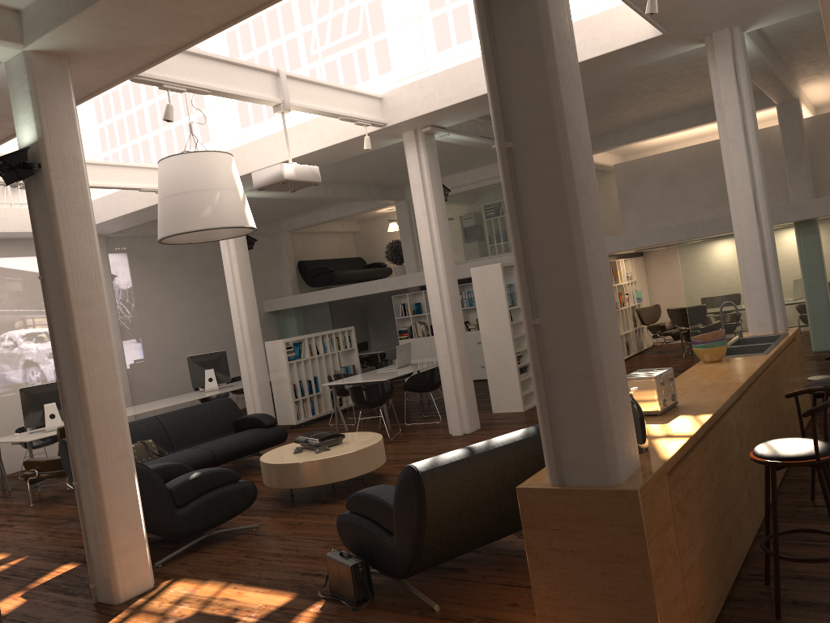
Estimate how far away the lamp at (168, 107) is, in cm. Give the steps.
Edge pixels: (168, 90), (168, 122)
True size ≈ 35.2 cm
Apparent size = 122 - 90 = 32 px
Focal length ≈ 720 px
Distance from the camera = focal length × true size / apparent size = 720 × 35.2 / 32 = 792.0 cm
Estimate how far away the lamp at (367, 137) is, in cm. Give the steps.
Edge pixels: (365, 125), (365, 150)
True size ≈ 37.2 cm
Apparent size = 150 - 125 = 25 px
Distance from the camera = focal length × true size / apparent size = 720 × 37.2 / 25 = 1071.4 cm
